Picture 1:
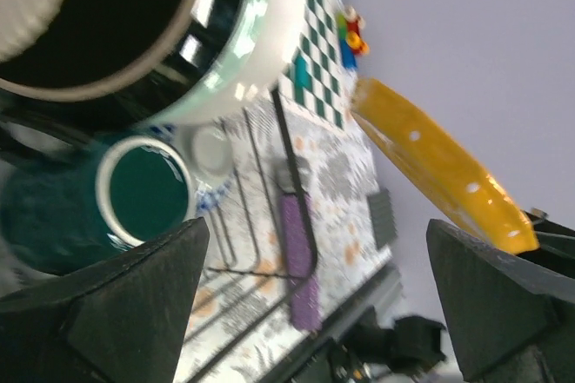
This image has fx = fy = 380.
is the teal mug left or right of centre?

Left.

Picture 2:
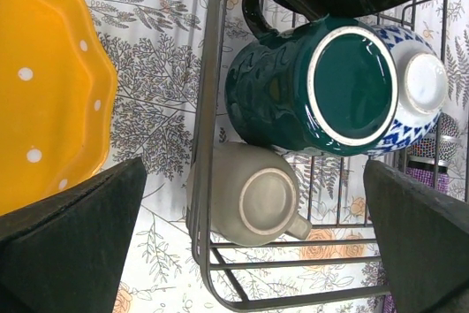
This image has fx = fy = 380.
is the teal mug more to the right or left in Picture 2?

Right.

